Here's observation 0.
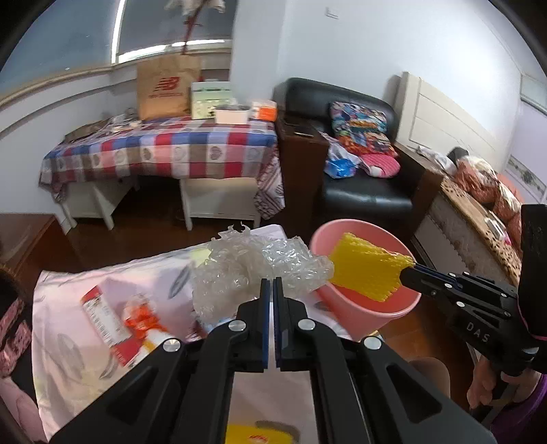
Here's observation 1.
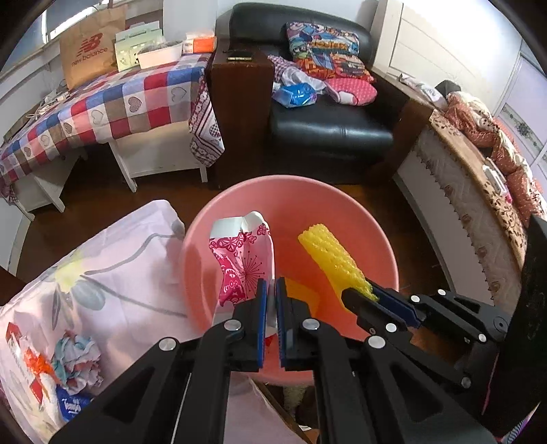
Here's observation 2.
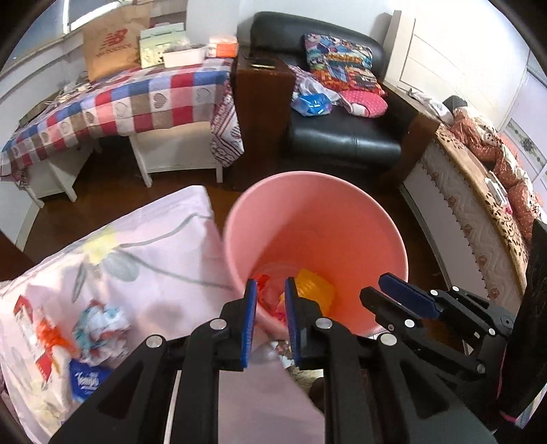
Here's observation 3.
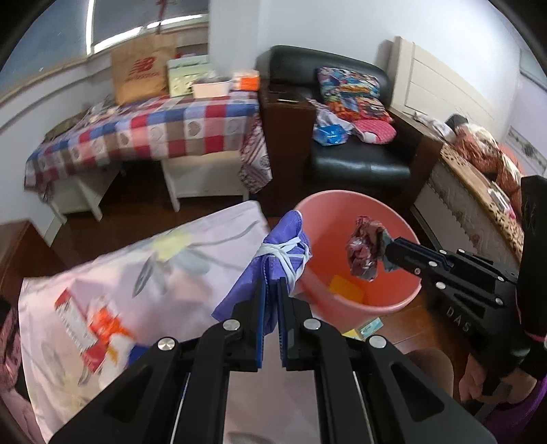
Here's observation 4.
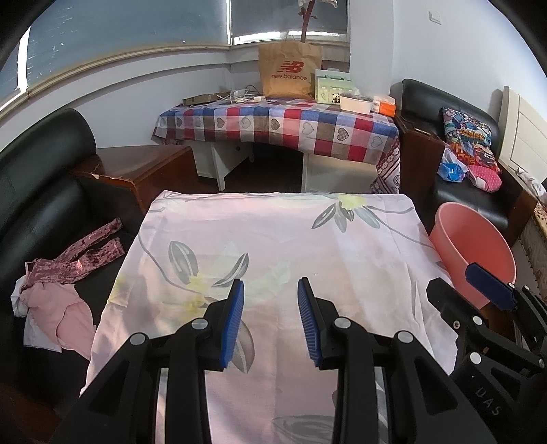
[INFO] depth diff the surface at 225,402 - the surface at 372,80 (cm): -80.7
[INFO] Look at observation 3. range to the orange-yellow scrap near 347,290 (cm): 41.5
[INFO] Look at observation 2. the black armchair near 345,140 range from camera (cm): 71.5
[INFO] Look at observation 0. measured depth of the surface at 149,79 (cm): 77.6
